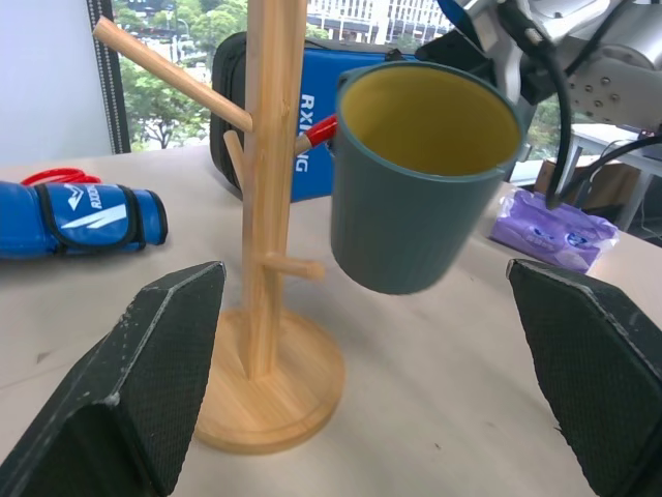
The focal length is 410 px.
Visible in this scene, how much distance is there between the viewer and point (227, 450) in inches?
9.55

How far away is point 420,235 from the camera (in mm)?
193

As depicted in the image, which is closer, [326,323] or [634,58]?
[634,58]

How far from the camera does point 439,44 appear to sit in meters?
0.275

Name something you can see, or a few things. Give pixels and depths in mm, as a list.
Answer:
- purple packet [542,223]: 493 mm

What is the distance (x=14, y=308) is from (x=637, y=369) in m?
0.390

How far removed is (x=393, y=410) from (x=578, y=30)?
0.890 feet

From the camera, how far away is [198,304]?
84 mm

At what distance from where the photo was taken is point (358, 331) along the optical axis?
0.346 m

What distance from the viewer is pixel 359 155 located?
170 millimetres

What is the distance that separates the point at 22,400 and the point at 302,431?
0.173m

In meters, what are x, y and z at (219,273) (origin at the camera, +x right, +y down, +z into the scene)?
(-0.027, 0.005, 0.099)

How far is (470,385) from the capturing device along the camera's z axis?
30.7 centimetres

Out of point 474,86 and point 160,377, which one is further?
point 474,86

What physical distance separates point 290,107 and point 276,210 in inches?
2.12

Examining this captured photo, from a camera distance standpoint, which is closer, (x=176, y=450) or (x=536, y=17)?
(x=176, y=450)

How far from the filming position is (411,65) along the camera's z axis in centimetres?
19.4

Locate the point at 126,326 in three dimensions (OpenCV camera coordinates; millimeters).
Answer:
(-33, 12, 65)
